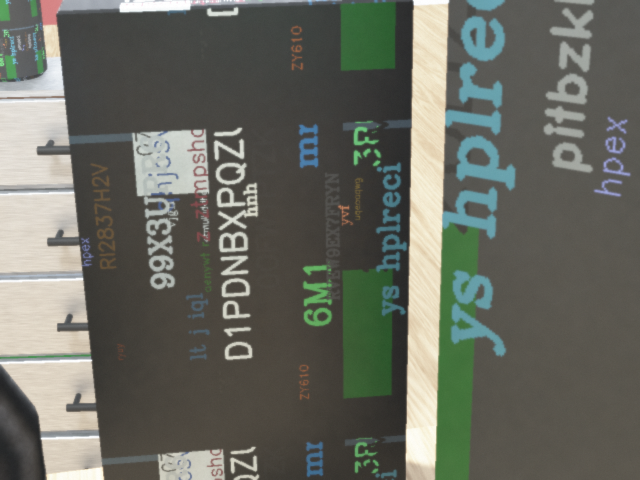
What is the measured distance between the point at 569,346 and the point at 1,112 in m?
1.19

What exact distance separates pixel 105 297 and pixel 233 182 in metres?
0.05

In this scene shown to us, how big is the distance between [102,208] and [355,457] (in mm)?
115

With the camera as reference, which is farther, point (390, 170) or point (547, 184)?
point (390, 170)

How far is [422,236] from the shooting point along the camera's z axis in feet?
8.00

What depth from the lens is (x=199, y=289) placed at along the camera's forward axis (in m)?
0.34

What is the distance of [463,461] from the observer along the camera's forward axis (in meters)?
0.27

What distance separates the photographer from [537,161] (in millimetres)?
237

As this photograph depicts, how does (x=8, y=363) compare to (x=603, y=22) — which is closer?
(x=603, y=22)

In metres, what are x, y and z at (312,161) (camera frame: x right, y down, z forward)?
(-0.002, -0.022, 0.326)

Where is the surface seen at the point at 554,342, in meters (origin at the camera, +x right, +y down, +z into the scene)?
(0.051, 0.022, 0.249)

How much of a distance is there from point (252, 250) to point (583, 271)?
0.396 feet

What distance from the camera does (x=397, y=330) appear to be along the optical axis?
1.148 feet

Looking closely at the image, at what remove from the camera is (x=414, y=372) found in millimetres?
1891

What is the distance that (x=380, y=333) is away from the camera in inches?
13.77

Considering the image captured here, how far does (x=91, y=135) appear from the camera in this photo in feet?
1.03

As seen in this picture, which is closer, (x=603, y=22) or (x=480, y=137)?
(x=603, y=22)

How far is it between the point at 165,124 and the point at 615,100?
137mm

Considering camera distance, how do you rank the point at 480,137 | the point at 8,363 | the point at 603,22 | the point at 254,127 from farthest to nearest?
the point at 8,363 > the point at 254,127 > the point at 480,137 > the point at 603,22

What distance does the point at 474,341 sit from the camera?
26.1 cm

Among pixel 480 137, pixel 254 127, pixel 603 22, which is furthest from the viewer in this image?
pixel 254 127

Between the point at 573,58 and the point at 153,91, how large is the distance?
5.10 inches

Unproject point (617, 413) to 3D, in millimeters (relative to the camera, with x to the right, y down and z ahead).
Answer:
(64, 37, 246)
